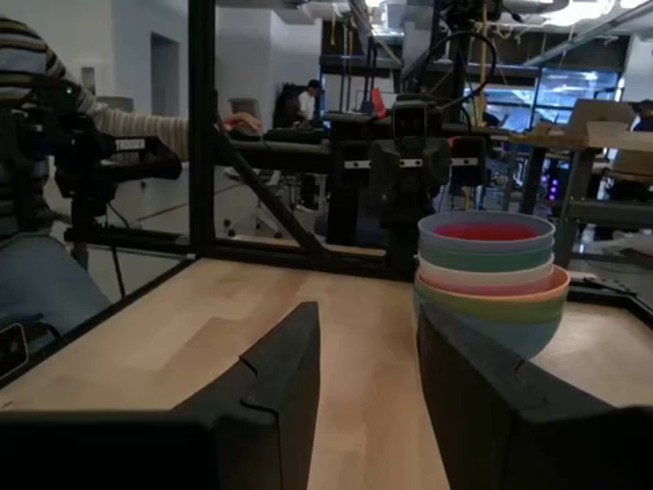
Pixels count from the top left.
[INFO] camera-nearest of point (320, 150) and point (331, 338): point (331, 338)
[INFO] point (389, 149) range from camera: 57 cm
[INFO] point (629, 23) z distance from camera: 505 cm
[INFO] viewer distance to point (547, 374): 7 cm
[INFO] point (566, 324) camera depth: 63 cm
